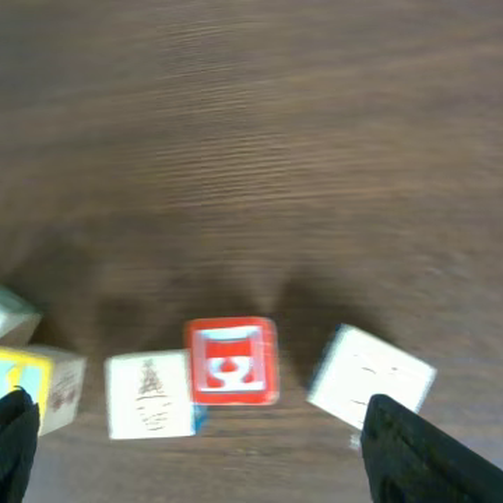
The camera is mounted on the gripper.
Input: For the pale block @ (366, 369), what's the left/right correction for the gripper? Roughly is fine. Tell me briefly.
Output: About 2 inches right, I think.
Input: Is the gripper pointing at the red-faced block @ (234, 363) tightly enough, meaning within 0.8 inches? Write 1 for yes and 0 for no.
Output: 0
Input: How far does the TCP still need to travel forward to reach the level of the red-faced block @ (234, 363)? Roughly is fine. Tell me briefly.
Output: Close to 2 inches.
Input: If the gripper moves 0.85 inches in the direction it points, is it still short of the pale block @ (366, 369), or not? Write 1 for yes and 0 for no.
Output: 1
